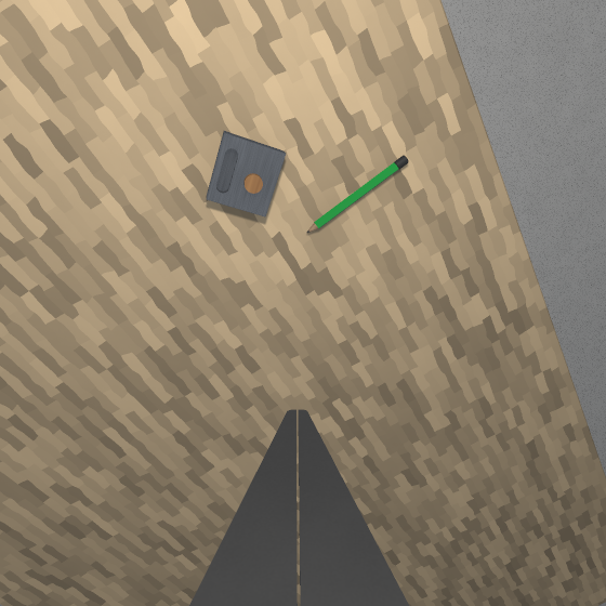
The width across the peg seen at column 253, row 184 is 1.8 centimetres.
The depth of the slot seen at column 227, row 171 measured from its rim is 0.7 centimetres.
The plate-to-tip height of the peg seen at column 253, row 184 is 0.7 centimetres.
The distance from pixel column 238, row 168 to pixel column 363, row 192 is 13.0 centimetres.
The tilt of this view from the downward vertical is 28°.
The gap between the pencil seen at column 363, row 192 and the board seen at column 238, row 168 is 4.9 centimetres.
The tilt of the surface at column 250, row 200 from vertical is 90°.
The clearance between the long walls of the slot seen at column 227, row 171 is 1.3 centimetres.
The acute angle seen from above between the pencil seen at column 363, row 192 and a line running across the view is 36°.
